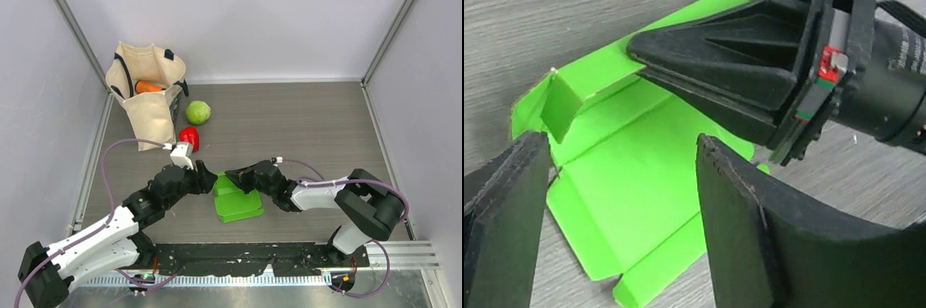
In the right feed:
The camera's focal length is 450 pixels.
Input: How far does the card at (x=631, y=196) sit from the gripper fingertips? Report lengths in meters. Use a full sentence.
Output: Measured from the fingertips, the card at (x=631, y=196) is 0.157 m away.
